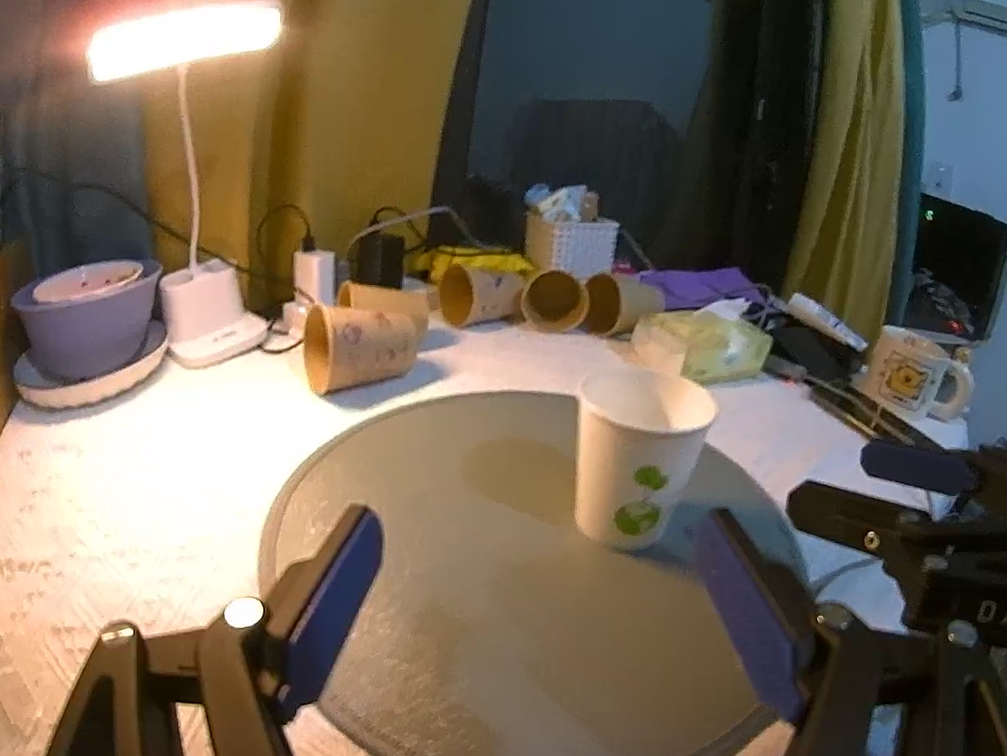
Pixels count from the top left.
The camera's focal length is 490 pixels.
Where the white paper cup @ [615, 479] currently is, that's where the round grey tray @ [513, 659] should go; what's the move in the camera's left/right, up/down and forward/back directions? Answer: 4.8 cm right, then 7.3 cm up, then 4.3 cm forward
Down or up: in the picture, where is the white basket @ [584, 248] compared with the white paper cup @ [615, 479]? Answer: up
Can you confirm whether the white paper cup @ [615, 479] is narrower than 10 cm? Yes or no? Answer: yes
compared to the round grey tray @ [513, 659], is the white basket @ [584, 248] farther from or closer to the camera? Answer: farther
